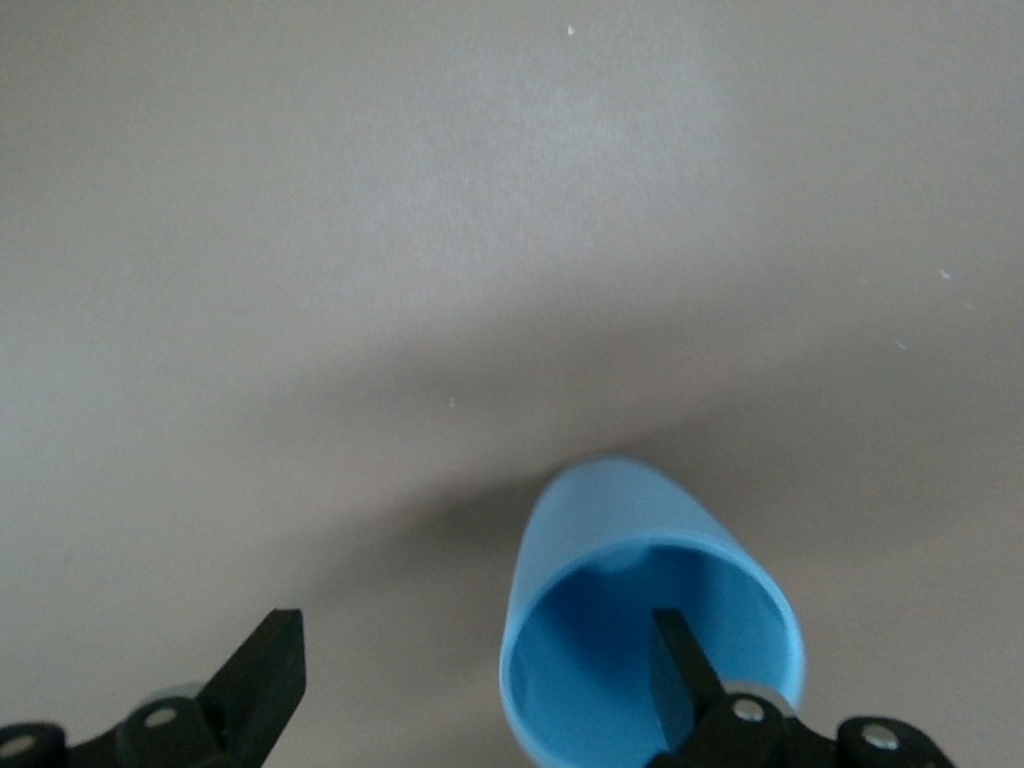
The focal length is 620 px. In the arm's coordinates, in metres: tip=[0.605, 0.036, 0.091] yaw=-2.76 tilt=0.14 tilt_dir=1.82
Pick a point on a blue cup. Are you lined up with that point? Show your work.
Blue cup: pixel (592, 676)
Spot straight below the gripper: (495, 490)
Error right in the image ≈ 0.037 m
Error up in the image ≈ -0.057 m
Image right, in the arm's axes = (cos(yaw), sin(yaw)) = (cos(-2.76), sin(-2.76)) = (-0.928, -0.372)
Image up, in the arm's axes = (-sin(yaw), cos(yaw)) = (0.372, -0.928)
Move = error right × image right + error up × image up = 0.037 × (-0.928, -0.372) + (-0.057) × (0.372, -0.928) = (-0.056, 0.039) m
Goal = tip + move = (0.605, 0.036) + (-0.056, 0.039) = (0.549, 0.075) m
Distance to move = √((-0.056)² + 0.039²) = 0.068 m
Lined up (within 0.02 m)? 0.068 ≥ 0.02, so no
